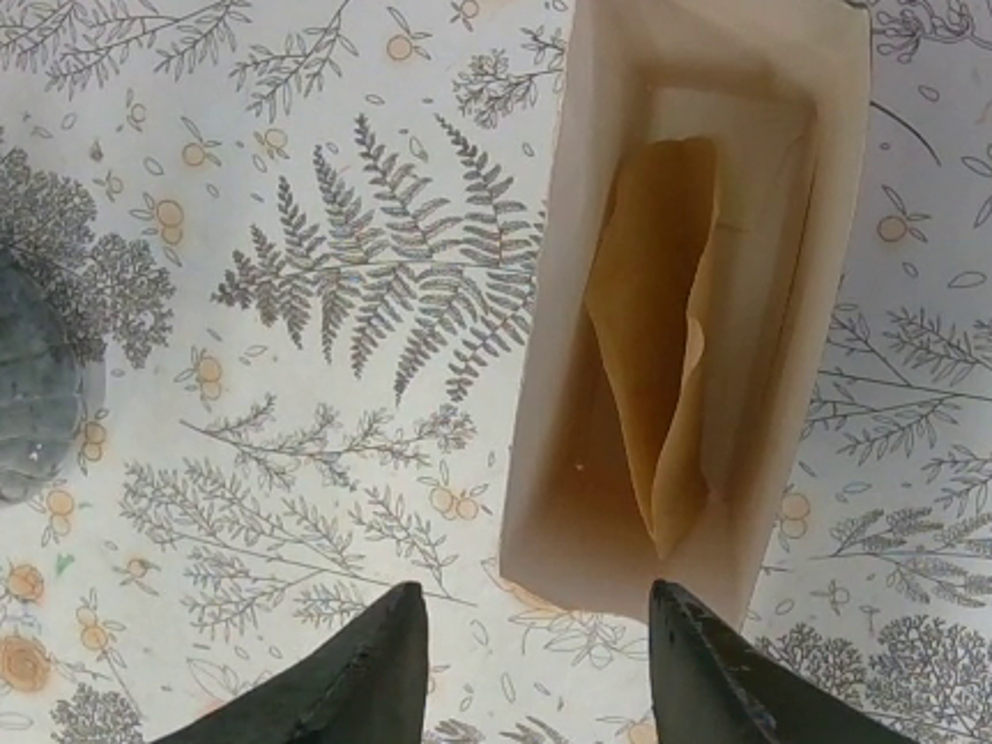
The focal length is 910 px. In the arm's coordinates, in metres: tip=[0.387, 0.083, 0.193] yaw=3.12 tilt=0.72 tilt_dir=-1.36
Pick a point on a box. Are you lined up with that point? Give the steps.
Box: pixel (680, 51)
Where the gripper would land if lowered straight down: (642, 456)
Offset right in the picture ≈ 0.014 m
Offset up in the picture ≈ 0.122 m
Picture right, in the arm's axes = (cos(yaw), sin(yaw)) = (cos(3.12), sin(3.12)) = (-1.000, 0.022)
Picture up, in the arm's axes = (-sin(yaw), cos(yaw)) = (-0.022, -1.000)
Move = offset right × picture right + offset up × picture up = 0.014 × (-1.000, 0.022) + 0.122 × (-0.022, -1.000) = (-0.017, -0.122) m
Target = tip + move = (0.387, 0.083) + (-0.017, -0.122) = (0.370, -0.039) m
Distance to move = √((-0.017)² + (-0.122)²) = 0.123 m
Lined up (within 0.02 m)? 0.123 ≥ 0.02, so no
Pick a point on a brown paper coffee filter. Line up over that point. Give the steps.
Brown paper coffee filter: pixel (650, 293)
Where the gripper would land if lowered straight down: (642, 456)
Offset right in the picture ≈ 0.009 m
Offset up in the picture ≈ 0.055 m
Picture right, in the arm's axes = (cos(yaw), sin(yaw)) = (cos(3.12), sin(3.12)) = (-1.000, 0.022)
Picture up, in the arm's axes = (-sin(yaw), cos(yaw)) = (-0.022, -1.000)
Move = offset right × picture right + offset up × picture up = 0.009 × (-1.000, 0.022) + 0.055 × (-0.022, -1.000) = (-0.010, -0.055) m
Target = tip + move = (0.387, 0.083) + (-0.010, -0.055) = (0.377, 0.028) m
Distance to move = √((-0.010)² + (-0.055)²) = 0.056 m
Lined up before the move (within 0.02 m)? 0.056 ≥ 0.02, so no
